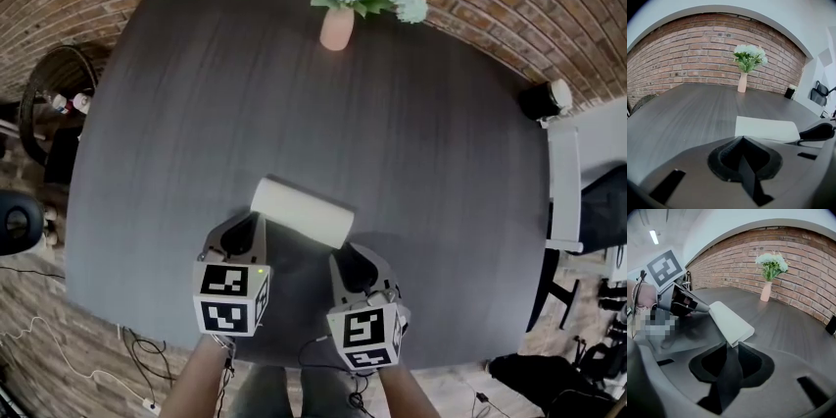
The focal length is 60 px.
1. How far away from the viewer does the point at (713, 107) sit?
roughly 8.5 inches
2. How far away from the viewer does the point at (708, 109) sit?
roughly 7.9 inches
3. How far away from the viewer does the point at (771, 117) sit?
roughly 7.5 inches
